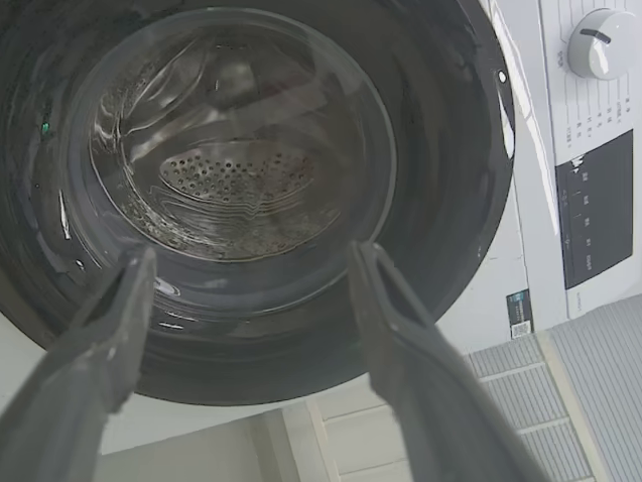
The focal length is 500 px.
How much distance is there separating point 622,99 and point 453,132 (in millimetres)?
187

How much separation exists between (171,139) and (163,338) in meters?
0.20

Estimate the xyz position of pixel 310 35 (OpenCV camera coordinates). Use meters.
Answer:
(-0.009, -0.172, 0.409)

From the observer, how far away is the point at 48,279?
1.454 ft

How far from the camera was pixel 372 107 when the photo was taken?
1.452ft

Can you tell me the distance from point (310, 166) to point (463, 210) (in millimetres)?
148

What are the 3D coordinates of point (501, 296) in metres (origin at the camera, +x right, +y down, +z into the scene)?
(0.191, 0.060, 0.554)

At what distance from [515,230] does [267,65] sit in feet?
0.97

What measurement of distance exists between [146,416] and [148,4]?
0.46 m

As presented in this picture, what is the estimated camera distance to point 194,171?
49.4 cm

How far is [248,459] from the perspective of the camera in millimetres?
1539

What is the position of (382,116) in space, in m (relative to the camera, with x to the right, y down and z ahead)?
(0.054, -0.111, 0.444)

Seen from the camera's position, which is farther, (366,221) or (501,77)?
(366,221)

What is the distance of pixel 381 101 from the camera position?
1.407ft

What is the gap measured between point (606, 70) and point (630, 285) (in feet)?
0.92

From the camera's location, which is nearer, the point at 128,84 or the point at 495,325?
the point at 128,84

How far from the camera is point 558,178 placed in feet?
1.65

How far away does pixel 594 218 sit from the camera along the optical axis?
0.54 m

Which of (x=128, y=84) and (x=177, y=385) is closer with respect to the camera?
(x=128, y=84)

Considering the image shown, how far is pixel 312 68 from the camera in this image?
0.43 metres

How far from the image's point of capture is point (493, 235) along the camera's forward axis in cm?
46.5
